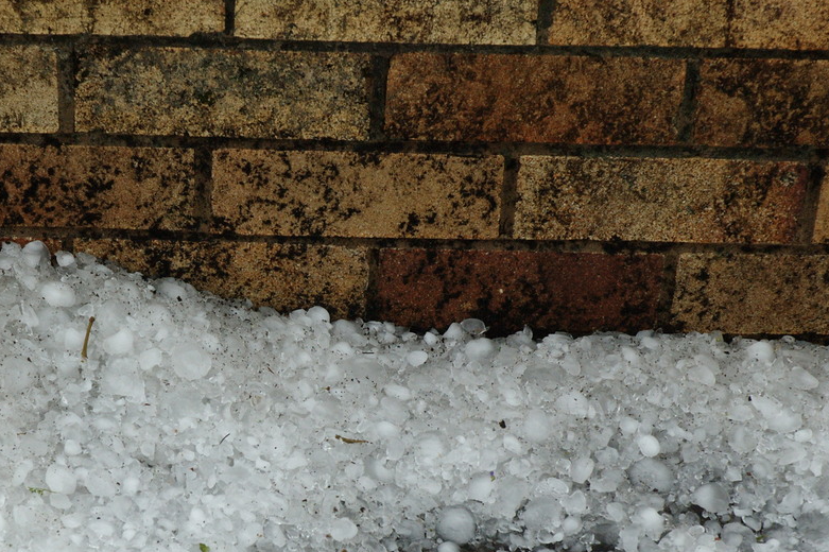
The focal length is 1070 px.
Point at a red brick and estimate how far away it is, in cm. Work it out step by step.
Location: (518, 289)
Edges: (375, 287), (658, 289)
Span in the image = √((658 − 375)² + (289 − 287)²) = 283 px
True span ≈ 22.7 cm
Distance from the camera = focal length × true span ÷ span in the image = 1070 × 22.7 ÷ 283 = 85.8 cm
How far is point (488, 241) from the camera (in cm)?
84.1
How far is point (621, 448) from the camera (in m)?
0.79
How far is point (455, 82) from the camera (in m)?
0.80
